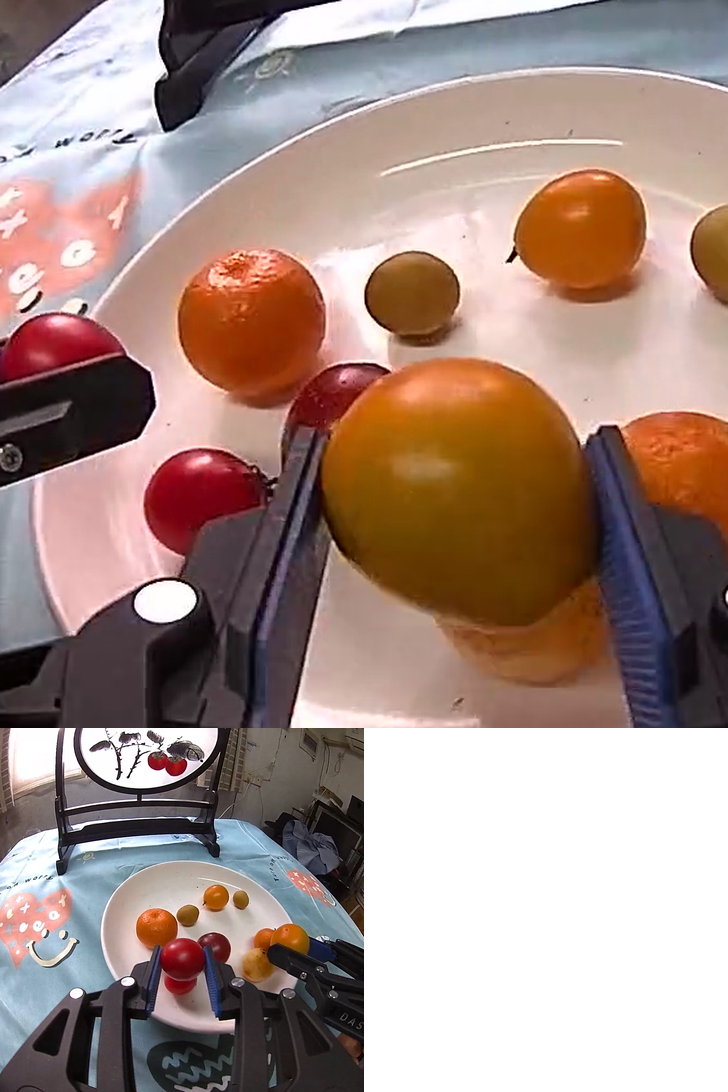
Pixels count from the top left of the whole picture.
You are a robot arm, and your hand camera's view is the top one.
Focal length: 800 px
**Would you mind estimating how wide the orange tomato at (457,492) is? Roughly is fine. Don't use digits.**
four centimetres

